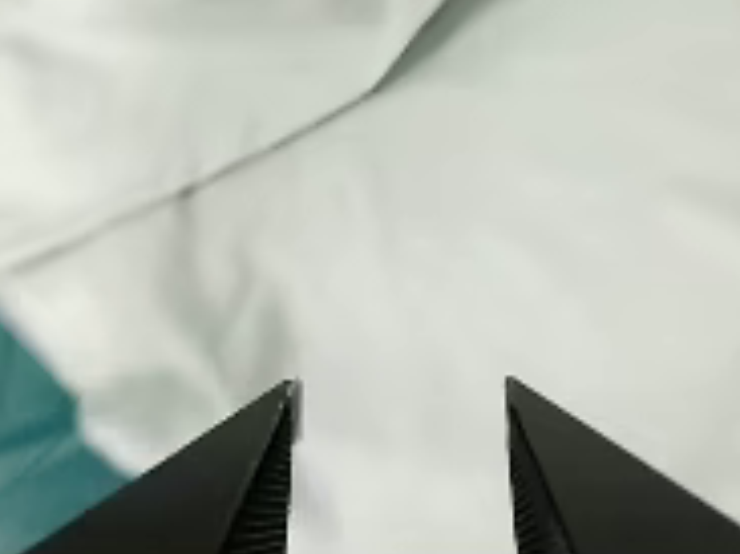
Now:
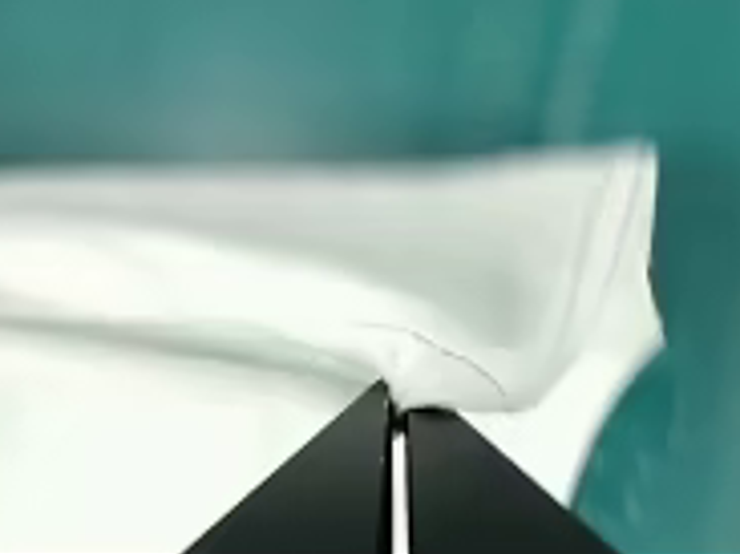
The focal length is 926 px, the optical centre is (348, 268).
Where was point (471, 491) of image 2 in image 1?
on the gripper
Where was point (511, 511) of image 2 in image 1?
on the gripper
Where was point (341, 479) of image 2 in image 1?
on the gripper
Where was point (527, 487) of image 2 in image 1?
on the gripper
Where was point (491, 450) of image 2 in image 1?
on the gripper
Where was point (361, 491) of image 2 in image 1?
on the gripper
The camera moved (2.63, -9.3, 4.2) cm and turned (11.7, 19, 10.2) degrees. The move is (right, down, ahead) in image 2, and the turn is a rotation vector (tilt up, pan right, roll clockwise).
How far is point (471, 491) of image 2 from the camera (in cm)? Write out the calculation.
Same point in image 1: it moves with the camera, so can't triangulate
Estimated depth ≈ 12.0 cm
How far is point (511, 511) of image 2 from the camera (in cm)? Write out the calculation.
Same point in image 1: it moves with the camera, so can't triangulate
Estimated depth ≈ 11.4 cm
